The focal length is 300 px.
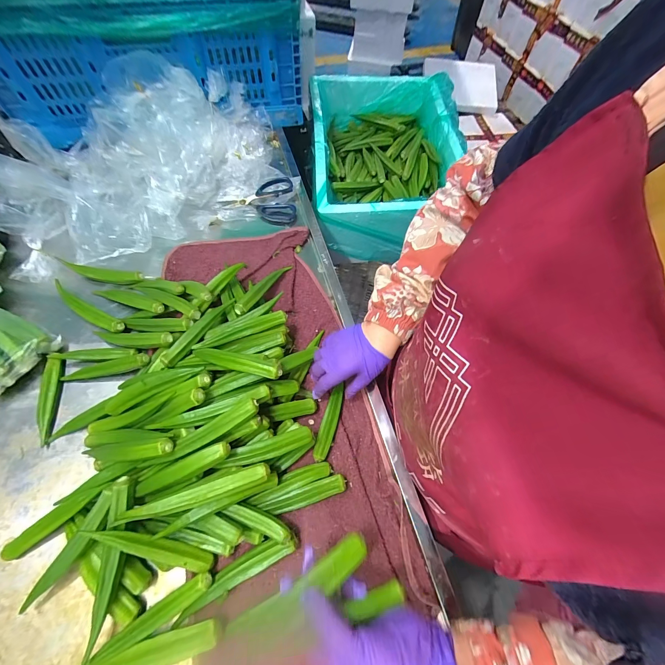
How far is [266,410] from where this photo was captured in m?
0.41

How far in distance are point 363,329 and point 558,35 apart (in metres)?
2.15

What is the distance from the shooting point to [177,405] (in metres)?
0.38

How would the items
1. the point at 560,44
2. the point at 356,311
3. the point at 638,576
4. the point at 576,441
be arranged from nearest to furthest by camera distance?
the point at 638,576 → the point at 576,441 → the point at 356,311 → the point at 560,44

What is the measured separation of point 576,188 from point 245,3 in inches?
25.07

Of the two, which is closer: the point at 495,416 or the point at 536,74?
the point at 495,416

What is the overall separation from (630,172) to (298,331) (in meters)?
0.41

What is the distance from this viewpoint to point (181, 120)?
0.57 metres

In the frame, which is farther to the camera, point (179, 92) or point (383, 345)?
point (179, 92)

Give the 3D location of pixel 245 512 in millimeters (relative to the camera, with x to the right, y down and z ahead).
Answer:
(-104, 216, 362)

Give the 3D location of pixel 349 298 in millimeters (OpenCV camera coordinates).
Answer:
(65, -131, 1172)

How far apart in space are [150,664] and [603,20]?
241.3 cm

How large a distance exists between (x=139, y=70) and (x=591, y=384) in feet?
2.55

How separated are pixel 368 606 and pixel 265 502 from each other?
0.16 m

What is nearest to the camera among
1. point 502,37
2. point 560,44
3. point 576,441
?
point 576,441

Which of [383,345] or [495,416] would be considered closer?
[495,416]

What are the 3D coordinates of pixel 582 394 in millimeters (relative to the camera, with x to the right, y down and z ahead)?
(123, 31, 149)

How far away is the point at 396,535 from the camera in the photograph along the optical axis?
37.7 cm

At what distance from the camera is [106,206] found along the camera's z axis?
20.98 inches

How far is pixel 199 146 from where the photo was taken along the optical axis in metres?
0.59

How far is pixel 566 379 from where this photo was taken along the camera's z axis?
0.15 metres

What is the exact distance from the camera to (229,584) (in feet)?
1.11

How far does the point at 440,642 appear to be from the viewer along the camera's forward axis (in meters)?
0.24
